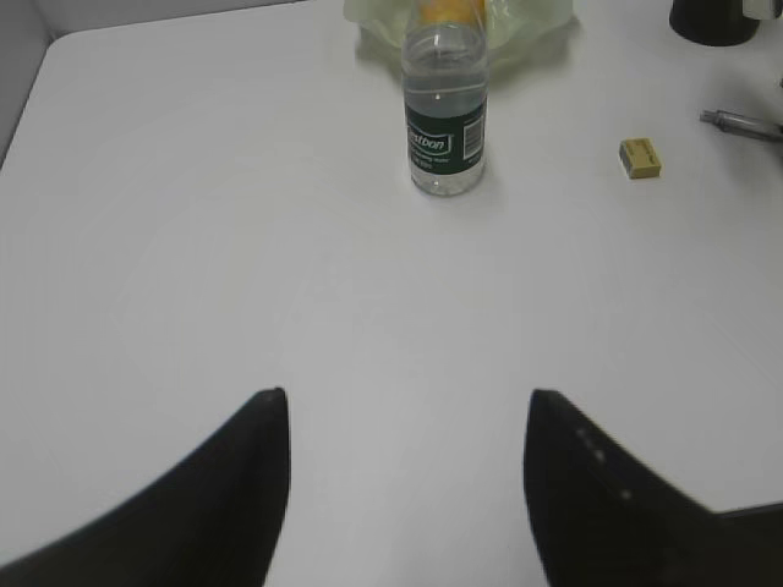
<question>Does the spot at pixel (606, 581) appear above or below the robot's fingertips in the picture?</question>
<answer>Below.</answer>
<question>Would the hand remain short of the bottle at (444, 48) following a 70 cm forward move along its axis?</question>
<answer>No.</answer>
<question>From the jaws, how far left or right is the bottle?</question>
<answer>Right: 2.8 cm.</answer>
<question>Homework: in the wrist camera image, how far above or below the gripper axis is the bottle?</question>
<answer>Up: 7.1 cm.</answer>
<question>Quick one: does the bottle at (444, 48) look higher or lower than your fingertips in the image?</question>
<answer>Higher.</answer>
